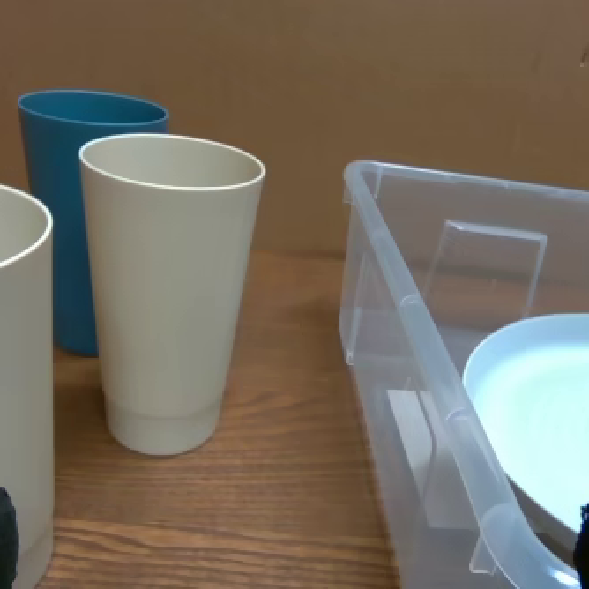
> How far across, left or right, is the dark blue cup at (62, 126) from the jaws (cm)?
Left by 13.2cm
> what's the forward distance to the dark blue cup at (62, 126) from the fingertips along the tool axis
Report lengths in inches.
About 10.1in
